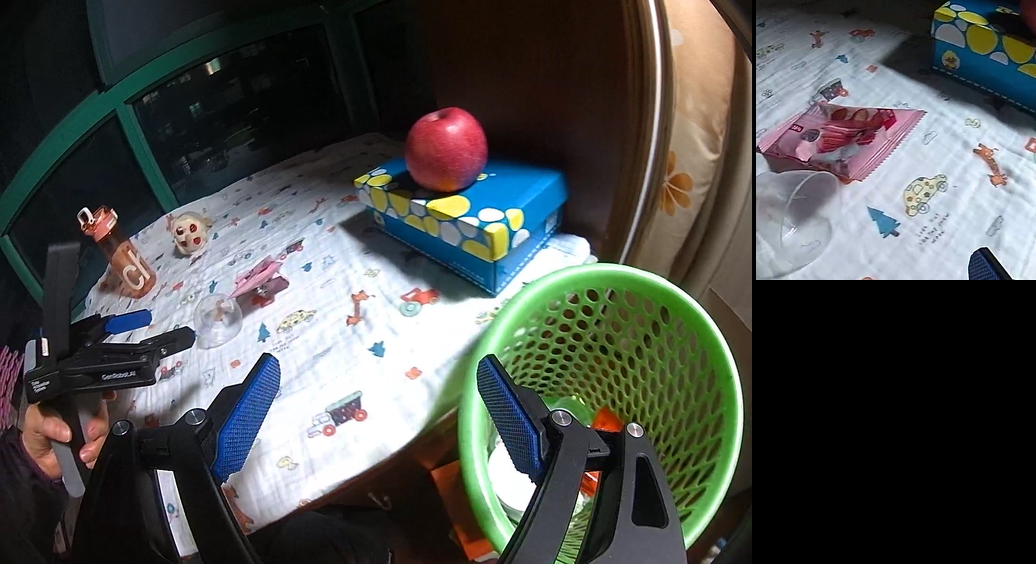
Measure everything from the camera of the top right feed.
- estimated depth of the blue tissue box near (1032, 70) (centimetres): 29.2
- the pink snack wrapper near (842, 136) camera depth (centimetres): 23.4
- 3D dist the pink snack wrapper near (842, 136) to the blue tissue box near (1032, 70) (centimetres): 21.1
- less depth (the spot at (973, 263) vs the spot at (894, 160)): spot at (973, 263)
